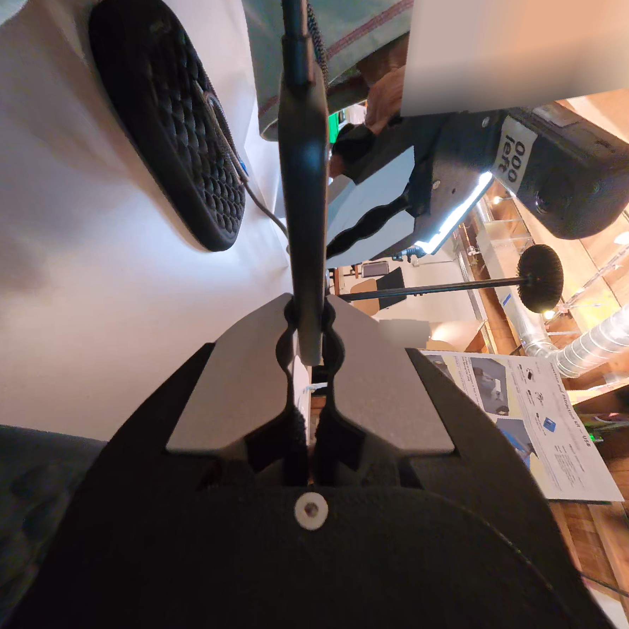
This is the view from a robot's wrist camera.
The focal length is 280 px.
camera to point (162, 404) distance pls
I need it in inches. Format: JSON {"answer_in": 2.9}
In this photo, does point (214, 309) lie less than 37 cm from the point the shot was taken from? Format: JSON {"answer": true}
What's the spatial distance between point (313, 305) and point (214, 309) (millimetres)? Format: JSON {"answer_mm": 212}
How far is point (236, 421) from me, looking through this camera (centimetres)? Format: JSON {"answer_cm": 6.9}
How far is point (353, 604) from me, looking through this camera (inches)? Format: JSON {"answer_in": 1.6}
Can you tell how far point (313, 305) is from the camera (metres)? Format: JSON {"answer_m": 0.102}
